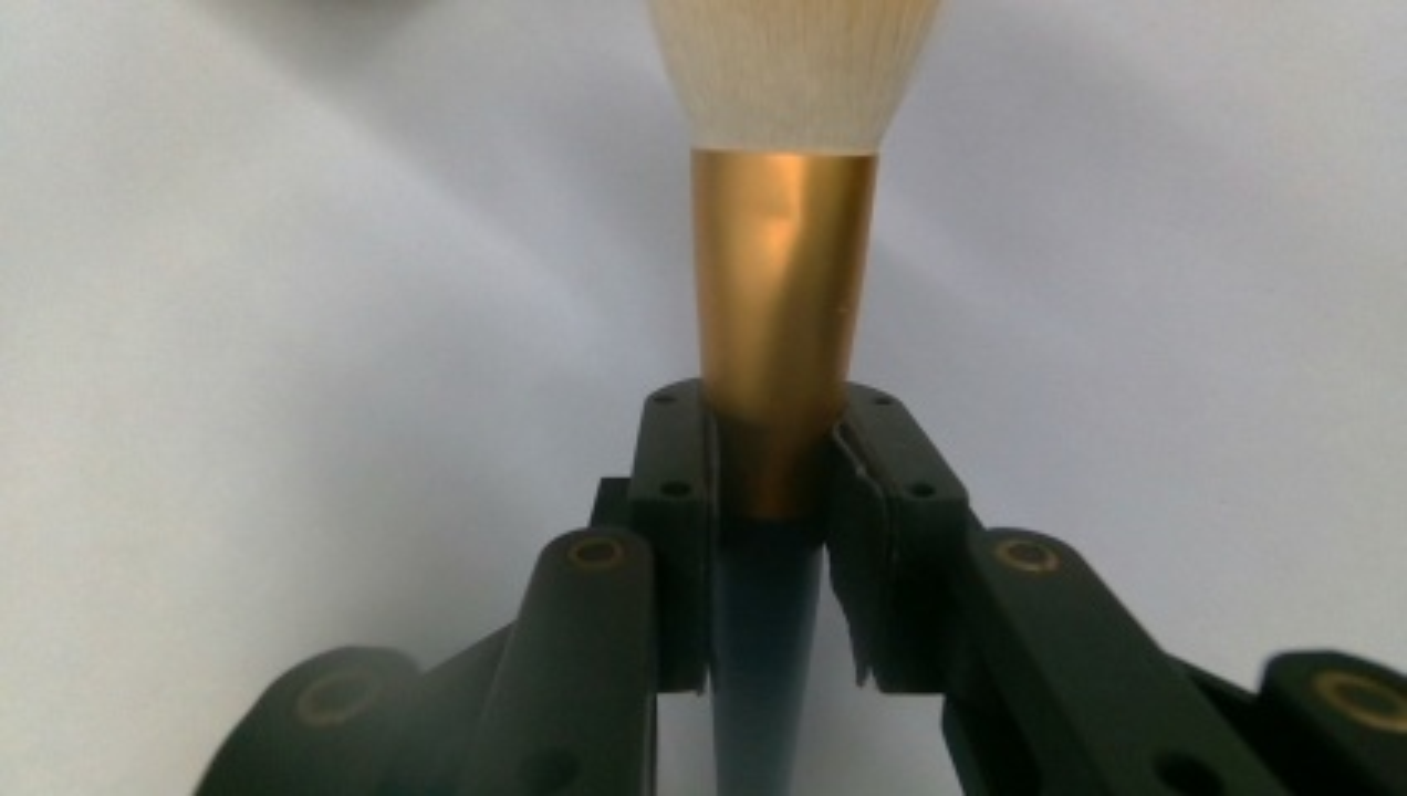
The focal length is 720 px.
The copper ferrule has a depth from the camera of 6.8 cm.
A grasp on the copper ferrule requires a jaw opening of about 1.6 cm.
